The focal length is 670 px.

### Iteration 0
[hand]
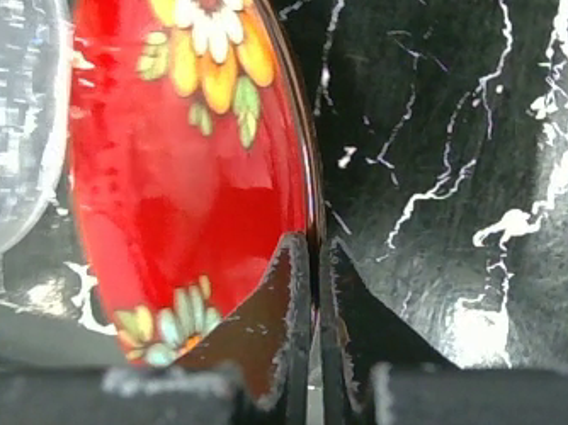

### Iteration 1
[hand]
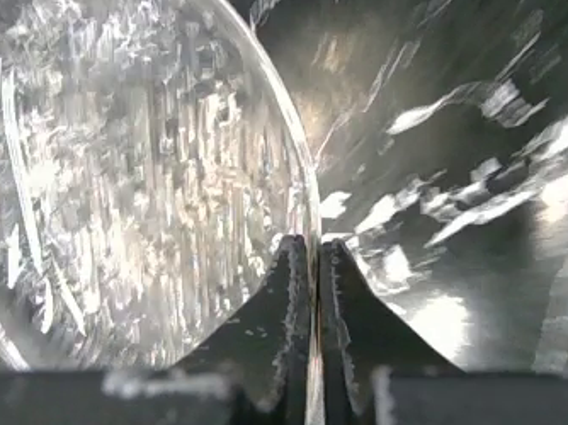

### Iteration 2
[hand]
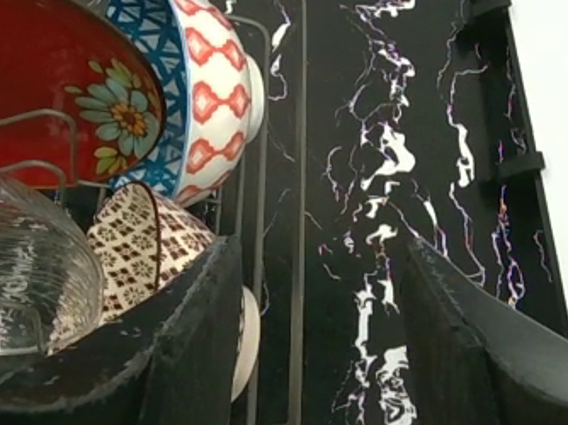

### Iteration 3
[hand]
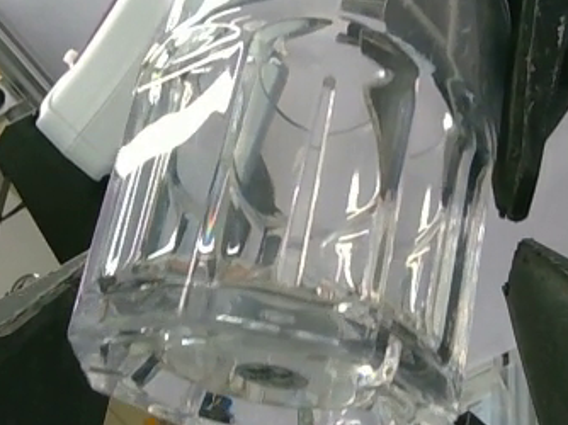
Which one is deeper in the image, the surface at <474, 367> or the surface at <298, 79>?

surface at <474, 367>

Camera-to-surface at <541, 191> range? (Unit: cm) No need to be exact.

64

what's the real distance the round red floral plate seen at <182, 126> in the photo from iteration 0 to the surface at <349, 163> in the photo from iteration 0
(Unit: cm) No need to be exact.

7

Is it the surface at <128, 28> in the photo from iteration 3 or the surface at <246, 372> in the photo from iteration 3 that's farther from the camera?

surface at <128, 28> in the photo from iteration 3

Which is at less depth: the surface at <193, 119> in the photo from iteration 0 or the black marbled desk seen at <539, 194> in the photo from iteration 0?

surface at <193, 119> in the photo from iteration 0

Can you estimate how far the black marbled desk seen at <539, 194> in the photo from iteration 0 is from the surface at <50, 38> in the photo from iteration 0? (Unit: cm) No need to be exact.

19

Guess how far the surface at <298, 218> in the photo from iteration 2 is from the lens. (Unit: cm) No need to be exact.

40

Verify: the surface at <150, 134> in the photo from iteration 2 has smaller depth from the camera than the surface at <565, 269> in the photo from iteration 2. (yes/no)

Yes.

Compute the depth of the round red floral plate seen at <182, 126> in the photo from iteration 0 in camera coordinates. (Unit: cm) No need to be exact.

19

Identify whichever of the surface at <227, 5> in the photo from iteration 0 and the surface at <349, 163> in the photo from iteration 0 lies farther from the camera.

surface at <349, 163> in the photo from iteration 0

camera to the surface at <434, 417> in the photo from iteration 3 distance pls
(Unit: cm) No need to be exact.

11

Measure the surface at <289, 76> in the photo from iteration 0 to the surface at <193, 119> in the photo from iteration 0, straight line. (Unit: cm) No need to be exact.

5

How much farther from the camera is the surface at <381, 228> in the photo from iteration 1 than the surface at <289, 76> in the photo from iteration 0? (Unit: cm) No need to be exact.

11

